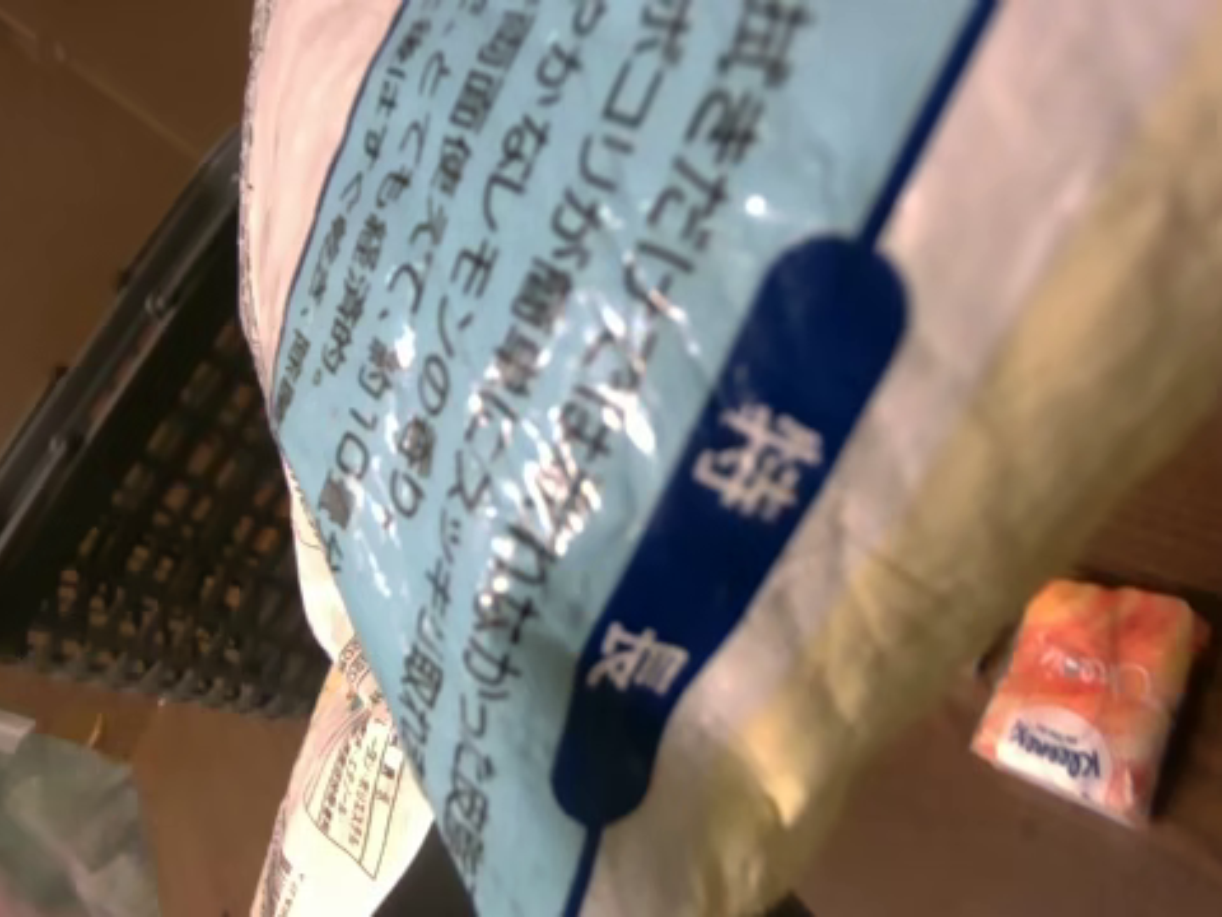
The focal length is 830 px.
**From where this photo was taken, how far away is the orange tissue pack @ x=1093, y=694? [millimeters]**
273 millimeters

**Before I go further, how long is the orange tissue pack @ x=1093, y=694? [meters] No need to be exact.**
0.08 meters

